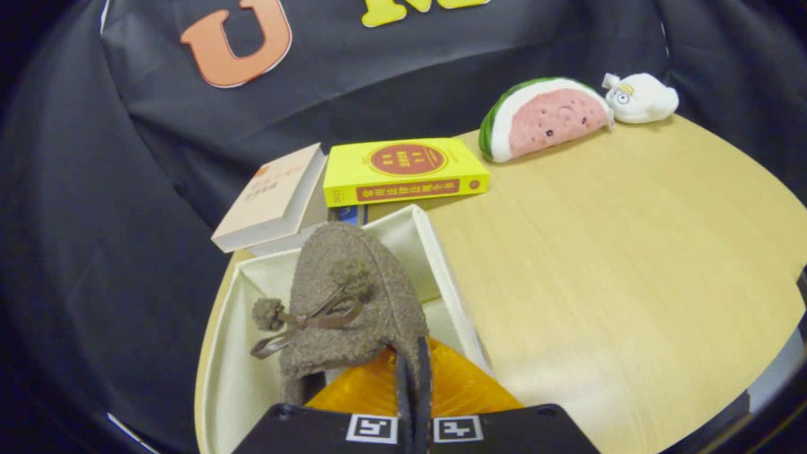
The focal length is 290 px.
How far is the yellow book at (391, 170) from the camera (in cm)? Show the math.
True size ≈ 26.3 cm
Opposite edges: (325, 177), (480, 162)
Size in the image = sqrt((480 - 325)^2 + (177 - 162)^2) = 156 px
Distance from the camera = focal length * true size / size in the image = 290 * 26.3 / 156 = 48.9 cm
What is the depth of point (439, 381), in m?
0.098
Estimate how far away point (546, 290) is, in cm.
29.2
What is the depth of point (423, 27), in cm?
60.3
